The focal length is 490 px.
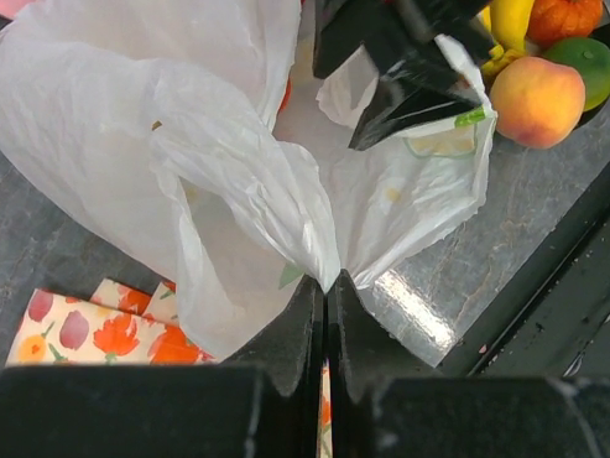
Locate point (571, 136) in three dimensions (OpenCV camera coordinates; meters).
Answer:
(0.282, -0.098, 0.495)

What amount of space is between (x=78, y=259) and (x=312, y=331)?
36.3 centimetres

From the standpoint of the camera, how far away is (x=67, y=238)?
41.2 cm

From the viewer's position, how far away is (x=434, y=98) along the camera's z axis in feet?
0.854

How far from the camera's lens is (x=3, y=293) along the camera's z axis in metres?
0.398

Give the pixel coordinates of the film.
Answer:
(177, 107)

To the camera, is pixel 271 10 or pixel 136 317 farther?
pixel 136 317

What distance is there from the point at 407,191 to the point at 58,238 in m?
0.288

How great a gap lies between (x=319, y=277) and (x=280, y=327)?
3.6cm

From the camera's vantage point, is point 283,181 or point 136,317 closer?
point 283,181

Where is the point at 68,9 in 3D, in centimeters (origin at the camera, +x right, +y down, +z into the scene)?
(-17.1, -16.0, 35.6)

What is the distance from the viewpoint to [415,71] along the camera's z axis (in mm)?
195

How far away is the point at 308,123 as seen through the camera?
415mm

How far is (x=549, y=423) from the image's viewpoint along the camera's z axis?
3.1 centimetres

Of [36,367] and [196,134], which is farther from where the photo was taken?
[196,134]

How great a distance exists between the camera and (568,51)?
439 mm

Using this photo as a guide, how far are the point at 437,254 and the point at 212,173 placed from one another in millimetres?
337

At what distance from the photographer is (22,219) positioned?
41.0cm
